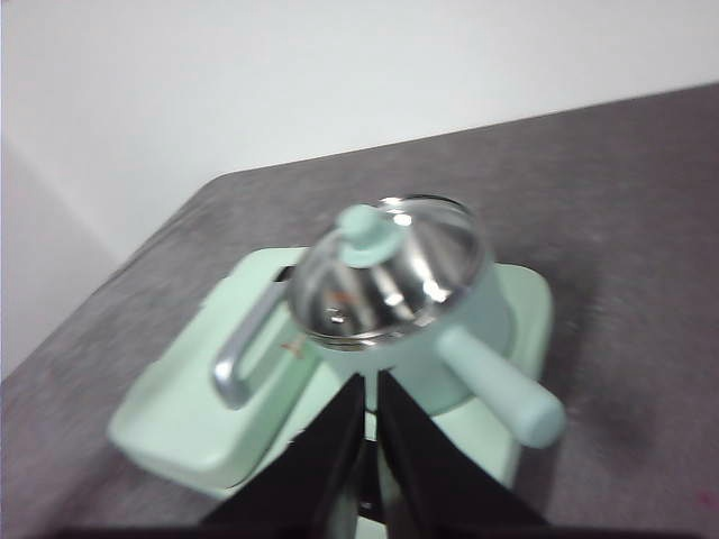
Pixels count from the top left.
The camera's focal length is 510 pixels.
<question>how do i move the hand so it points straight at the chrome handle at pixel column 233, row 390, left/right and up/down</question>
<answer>left 10.6 centimetres, then down 16.0 centimetres</answer>
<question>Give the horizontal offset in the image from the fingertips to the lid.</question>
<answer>right 2.0 centimetres</answer>
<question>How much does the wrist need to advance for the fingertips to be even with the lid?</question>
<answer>roughly 22.7 centimetres</answer>
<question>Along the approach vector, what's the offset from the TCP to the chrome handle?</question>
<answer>roughly 23.0 centimetres</answer>
